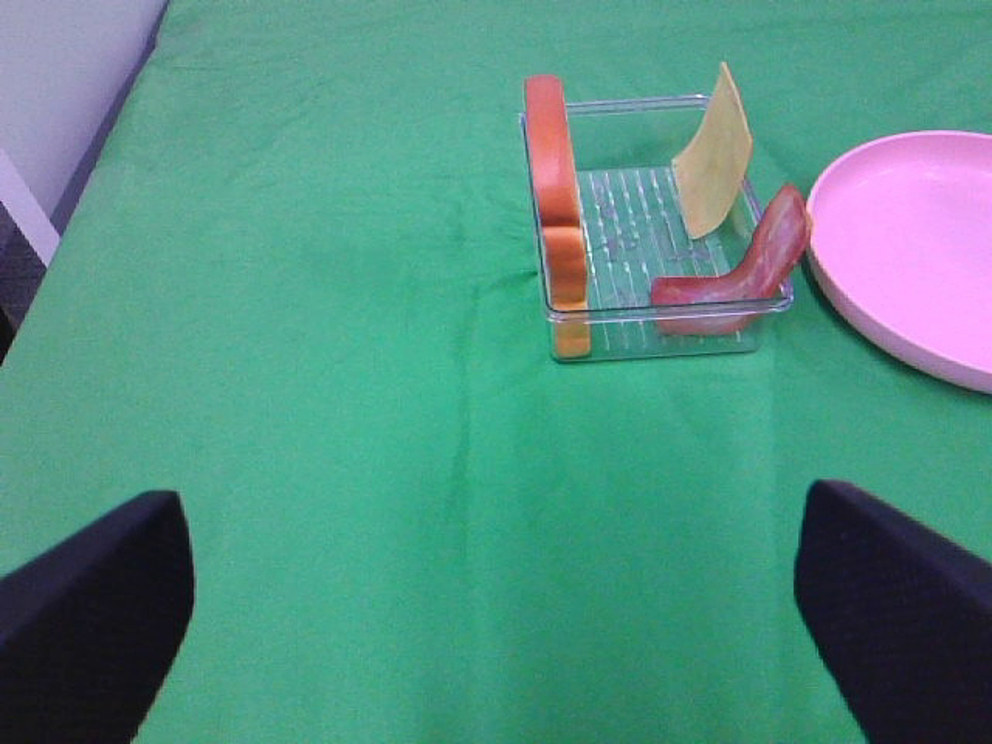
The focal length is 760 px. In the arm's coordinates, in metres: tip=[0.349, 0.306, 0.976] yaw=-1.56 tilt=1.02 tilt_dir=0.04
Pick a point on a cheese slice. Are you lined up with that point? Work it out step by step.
Cheese slice: at (710, 166)
Going straight down, the gripper lands: below the image
Error right in the image ≈ 0.137 m
Error up in the image ≈ 0.341 m
Image right, in the arm's axes = (cos(yaw), sin(yaw)) = (cos(-1.56), sin(-1.56)) = (0.011, -1.000)
Image up, in the arm's axes = (-sin(yaw), cos(yaw)) = (1.000, 0.011)
Move = error right * image right + error up * image up = 0.137 * (0.011, -1.000) + 0.341 * (1.000, 0.011) = (0.343, -0.133) m
Goal = tip + move = (0.349, 0.306) + (0.343, -0.133) = (0.692, 0.173) m
Length of the move = sqrt(0.343^2 + (-0.133)^2) = 0.368 m
Lined up (within 0.02 m)? 0.368 >= 0.02, so no
